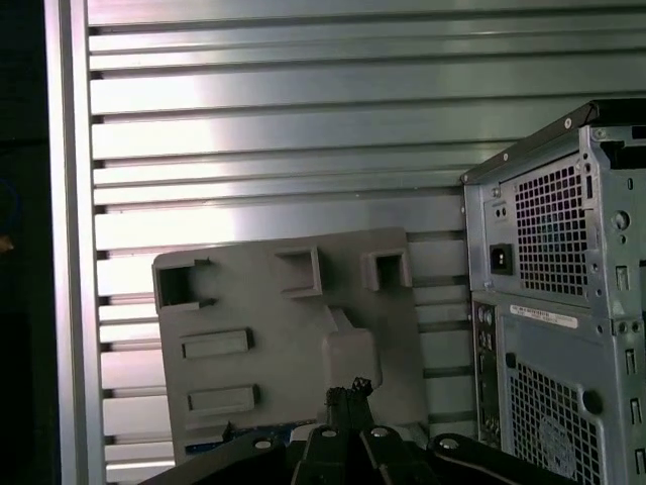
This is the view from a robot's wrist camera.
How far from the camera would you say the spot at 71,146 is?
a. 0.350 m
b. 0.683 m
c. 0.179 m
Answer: a. 0.350 m
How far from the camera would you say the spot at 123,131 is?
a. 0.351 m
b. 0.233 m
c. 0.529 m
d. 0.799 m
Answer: a. 0.351 m
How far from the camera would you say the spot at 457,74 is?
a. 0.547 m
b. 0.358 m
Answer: b. 0.358 m
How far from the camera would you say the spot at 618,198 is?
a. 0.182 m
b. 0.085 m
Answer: a. 0.182 m
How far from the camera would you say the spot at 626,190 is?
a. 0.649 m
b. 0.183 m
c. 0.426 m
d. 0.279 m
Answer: b. 0.183 m
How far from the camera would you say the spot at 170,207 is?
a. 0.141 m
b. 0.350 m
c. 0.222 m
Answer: b. 0.350 m
